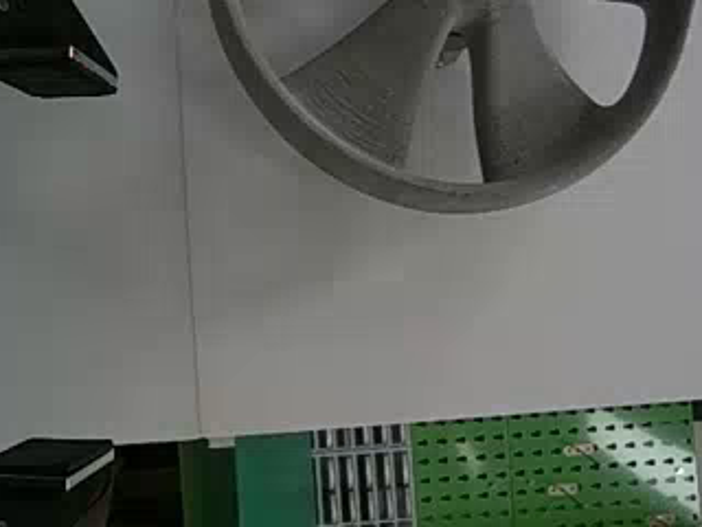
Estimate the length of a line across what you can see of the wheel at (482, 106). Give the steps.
True size ~ 23.1 cm
Edges: (257, 106), (654, 106)
Size in the image = 654 - 257 = 397 px
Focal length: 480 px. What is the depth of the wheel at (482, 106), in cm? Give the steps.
Depth = focal length * true size / size in the image = 480 * 23.1 / 397 = 27.9 cm
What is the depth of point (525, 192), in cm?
26.8
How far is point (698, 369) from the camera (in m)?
0.36
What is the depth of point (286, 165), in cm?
36.6
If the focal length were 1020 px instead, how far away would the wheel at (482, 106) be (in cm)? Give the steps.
Depth = focal length * true size / size in the image = 1020 * 23.1 / 397 = 59.4 cm
